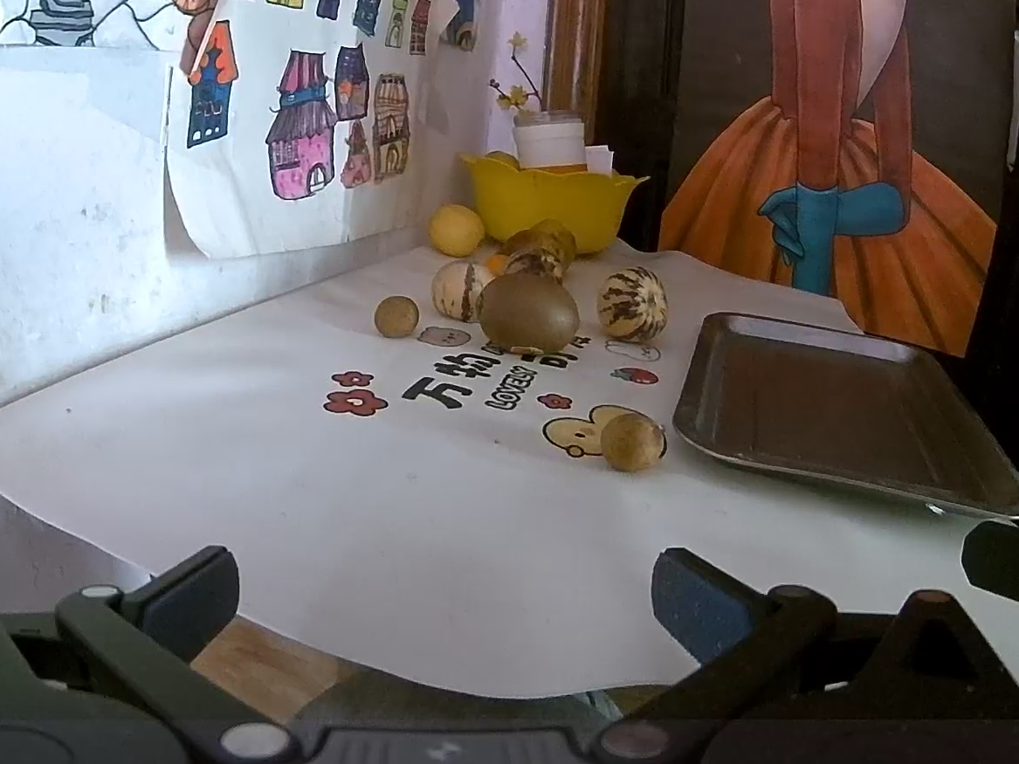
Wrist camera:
Teleop here, how wide is the kiwi seen at (528, 313) so I can set the jaws?
Options: 62 millimetres | 29 millimetres | 13 millimetres | 6 millimetres
=> 62 millimetres
What's the grasp width for the small brown fruit seen at (630, 443)?
Options: 28 millimetres | 43 millimetres | 66 millimetres | 101 millimetres
=> 28 millimetres
Which is further off, the yellow bowl or the painting seen at (843, 103)?
Options: the yellow bowl | the painting
=> the painting
Tell me: the small brown fruit seen at (630, 443) or the kiwi seen at (528, 313), which is nearer the camera?
Options: the kiwi | the small brown fruit
=> the small brown fruit
